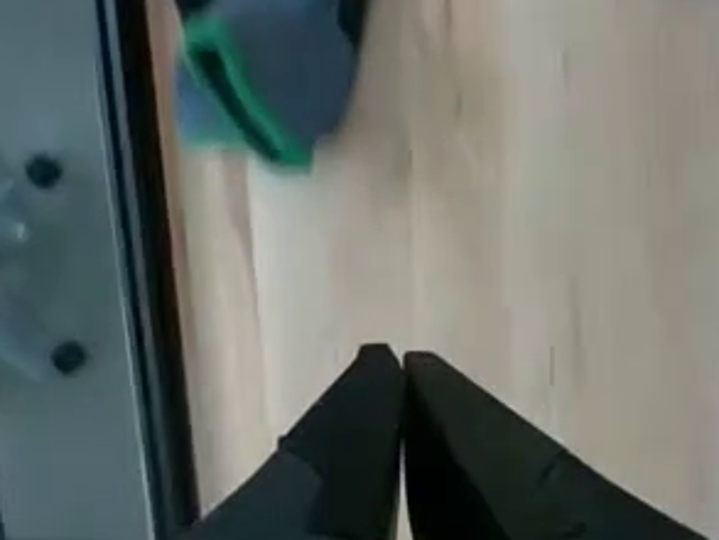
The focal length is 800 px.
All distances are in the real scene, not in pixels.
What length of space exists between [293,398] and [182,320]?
0.261 ft

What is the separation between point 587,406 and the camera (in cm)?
33.0

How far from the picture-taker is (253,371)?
421mm

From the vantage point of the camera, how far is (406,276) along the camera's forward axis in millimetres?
359

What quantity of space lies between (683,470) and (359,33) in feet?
0.722

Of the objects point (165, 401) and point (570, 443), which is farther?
point (165, 401)

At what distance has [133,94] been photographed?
0.414 meters

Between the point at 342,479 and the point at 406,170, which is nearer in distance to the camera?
the point at 342,479

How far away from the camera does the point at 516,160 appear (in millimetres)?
320

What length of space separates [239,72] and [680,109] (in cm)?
16.4

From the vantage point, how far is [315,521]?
0.203 feet

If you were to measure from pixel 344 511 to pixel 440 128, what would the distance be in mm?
284

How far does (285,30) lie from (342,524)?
281 mm

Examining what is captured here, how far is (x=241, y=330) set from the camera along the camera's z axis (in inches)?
16.46

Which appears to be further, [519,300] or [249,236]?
[249,236]

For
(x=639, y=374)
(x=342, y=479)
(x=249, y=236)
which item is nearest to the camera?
(x=342, y=479)

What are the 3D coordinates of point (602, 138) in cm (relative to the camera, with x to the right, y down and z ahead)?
(9.2, -5.0, 30.1)

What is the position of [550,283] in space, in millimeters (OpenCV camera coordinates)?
(77, 5, 325)

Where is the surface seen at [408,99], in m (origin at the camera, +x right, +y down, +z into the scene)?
(0.021, -0.073, 0.338)

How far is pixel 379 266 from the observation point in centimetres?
36.5

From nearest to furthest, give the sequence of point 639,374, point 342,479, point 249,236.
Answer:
point 342,479 → point 639,374 → point 249,236

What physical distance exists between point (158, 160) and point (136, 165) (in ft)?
0.046

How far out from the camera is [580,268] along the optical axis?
1.042 ft
